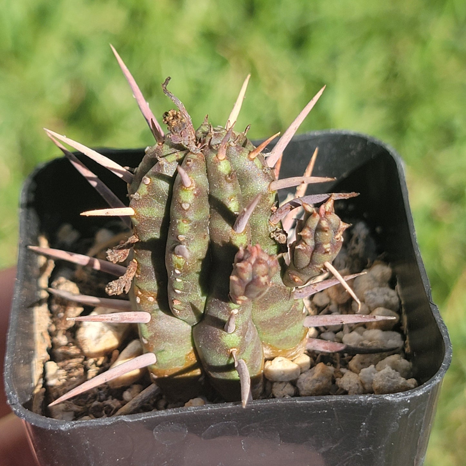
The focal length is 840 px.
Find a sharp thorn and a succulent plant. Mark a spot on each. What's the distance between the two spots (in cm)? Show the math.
Sharp thorn: pixel (110, 376), depth ≈ 10.9 cm
Succulent plant: pixel (213, 254), depth ≈ 10.7 cm
Difference across the image ≈ 2.1 cm
Depth difference = 10.9 - 10.7 = 0.2 cm
Straight-line distance = √(difference across the image² + depth difference²) = √(2.1² + 0.2²) = 2.1 cm
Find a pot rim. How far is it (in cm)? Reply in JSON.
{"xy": [223, 406], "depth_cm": 10.4}
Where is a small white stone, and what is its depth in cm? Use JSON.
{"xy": [100, 335], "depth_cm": 13.1}
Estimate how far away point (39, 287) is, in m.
0.13
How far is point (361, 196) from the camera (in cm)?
14.7
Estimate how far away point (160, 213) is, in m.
0.10
